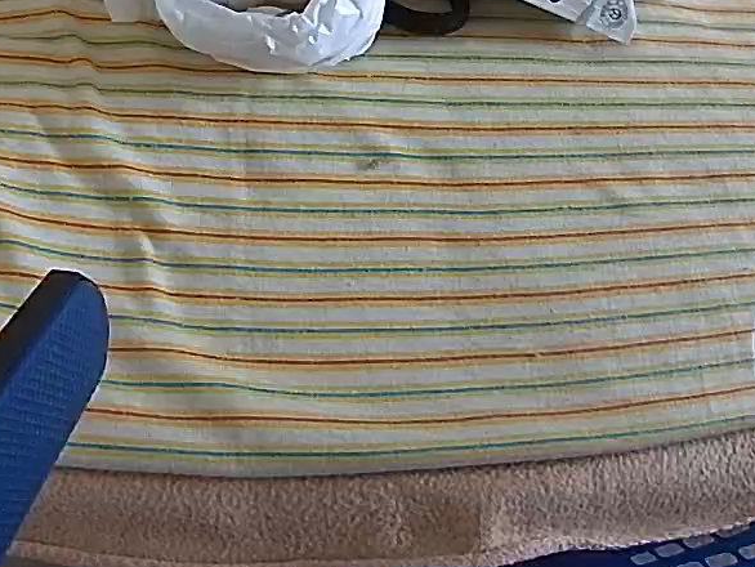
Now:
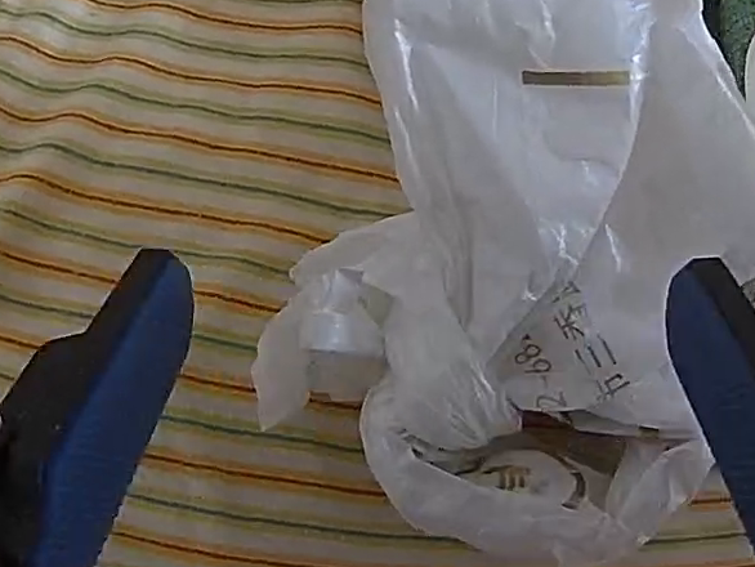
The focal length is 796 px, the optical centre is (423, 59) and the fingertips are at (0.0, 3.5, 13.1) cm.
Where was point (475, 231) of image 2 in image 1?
out of view
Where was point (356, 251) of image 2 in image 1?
out of view
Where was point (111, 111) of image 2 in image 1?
out of view
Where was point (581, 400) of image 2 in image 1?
out of view
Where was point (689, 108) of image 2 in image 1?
out of view
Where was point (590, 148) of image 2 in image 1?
out of view
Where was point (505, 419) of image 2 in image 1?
out of view
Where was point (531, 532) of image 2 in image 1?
[250, 27]
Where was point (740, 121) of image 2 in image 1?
out of view
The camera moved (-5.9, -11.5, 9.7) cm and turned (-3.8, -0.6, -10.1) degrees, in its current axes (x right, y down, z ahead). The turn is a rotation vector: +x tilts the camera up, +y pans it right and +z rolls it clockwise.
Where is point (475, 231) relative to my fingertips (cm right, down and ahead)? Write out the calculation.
Match in image 1: out of view, so can't triangulate
Estimated depth ~ 12.0 cm
Right of the camera = (x - centre x) * depth / focal length = (475 - 423) * 12.0 / 796 = 0.8 cm
Down from the camera = (y - centre y) * depth / focal length = (231 - 59) * 12.0 / 796 = 2.6 cm
From the fingertips = (right, down, depth) - fingertips = (0.8, 2.6, 12.0) - (0.0, 3.5, 13.1) = (0.8, -0.9, -1.1) cm
Between the fingers? maybe
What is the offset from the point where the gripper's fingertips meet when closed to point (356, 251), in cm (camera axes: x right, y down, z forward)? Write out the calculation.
Match in image 1: out of view, so can't triangulate
Estimated depth ~ 13.3 cm
Right of the camera = (x - centre x) * depth / focal length = (356 - 423) * 13.3 / 796 = -1.1 cm
Down from the camera = (y - centre y) * depth / focal length = (251 - 59) * 13.3 / 796 = 3.2 cm
From the fingertips = (right, down, depth) - fingertips = (-1.1, 3.2, 13.3) - (0.0, 3.5, 13.1) = (-1.1, -0.3, 0.2) cm
Between the fingers? yes
